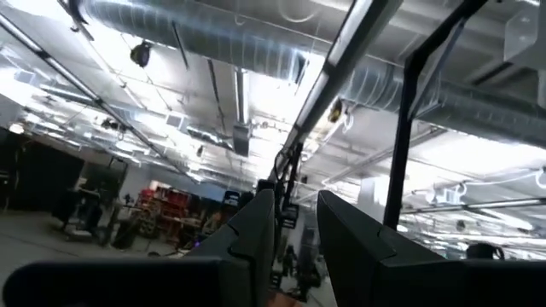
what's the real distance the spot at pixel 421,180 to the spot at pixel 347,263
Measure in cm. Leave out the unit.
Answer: 568
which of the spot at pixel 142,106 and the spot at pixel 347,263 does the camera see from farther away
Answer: spot at pixel 142,106
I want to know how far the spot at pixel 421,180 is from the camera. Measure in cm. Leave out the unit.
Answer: 506
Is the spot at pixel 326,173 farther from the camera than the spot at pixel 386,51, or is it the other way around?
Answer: spot at pixel 326,173
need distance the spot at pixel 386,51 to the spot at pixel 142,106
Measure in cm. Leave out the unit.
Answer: 473
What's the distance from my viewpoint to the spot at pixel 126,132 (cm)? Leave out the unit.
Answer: 602
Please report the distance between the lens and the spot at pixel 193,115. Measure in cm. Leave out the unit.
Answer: 549
